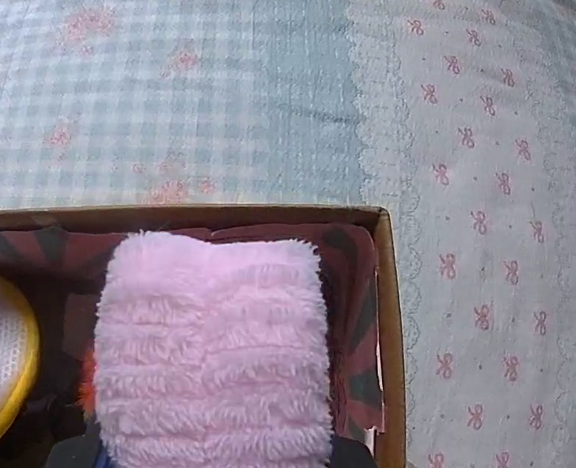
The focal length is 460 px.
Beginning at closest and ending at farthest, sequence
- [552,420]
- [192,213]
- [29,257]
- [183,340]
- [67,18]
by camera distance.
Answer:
1. [183,340]
2. [192,213]
3. [29,257]
4. [552,420]
5. [67,18]

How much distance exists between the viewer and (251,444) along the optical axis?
0.256 feet

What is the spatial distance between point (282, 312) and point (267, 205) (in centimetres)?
8.9

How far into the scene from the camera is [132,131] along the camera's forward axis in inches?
11.16

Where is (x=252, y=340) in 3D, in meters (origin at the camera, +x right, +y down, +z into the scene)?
(-0.006, 0.020, 0.082)

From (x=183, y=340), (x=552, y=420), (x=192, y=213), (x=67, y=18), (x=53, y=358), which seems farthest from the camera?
(x=67, y=18)

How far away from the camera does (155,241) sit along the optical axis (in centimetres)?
9.7

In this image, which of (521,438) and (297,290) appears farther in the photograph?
(521,438)

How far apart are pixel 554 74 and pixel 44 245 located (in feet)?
1.284

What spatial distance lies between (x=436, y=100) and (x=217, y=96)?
0.153 metres

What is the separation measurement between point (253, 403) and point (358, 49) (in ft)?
0.954

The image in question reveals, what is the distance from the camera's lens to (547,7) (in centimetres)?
34.1

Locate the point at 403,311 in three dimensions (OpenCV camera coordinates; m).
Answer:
(0.071, 0.045, 0.265)

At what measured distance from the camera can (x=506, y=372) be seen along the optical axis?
0.257 m

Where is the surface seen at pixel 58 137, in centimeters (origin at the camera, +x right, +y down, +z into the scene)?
(-15.4, -7.1, 27.9)

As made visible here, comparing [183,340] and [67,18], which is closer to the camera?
[183,340]

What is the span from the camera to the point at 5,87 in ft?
0.948

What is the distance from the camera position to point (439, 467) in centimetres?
23.9

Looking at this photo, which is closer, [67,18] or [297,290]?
[297,290]

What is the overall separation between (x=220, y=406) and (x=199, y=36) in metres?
0.291

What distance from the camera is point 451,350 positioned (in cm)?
26.0

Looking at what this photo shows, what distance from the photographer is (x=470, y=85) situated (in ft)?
1.016

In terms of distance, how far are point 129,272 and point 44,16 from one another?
334 millimetres
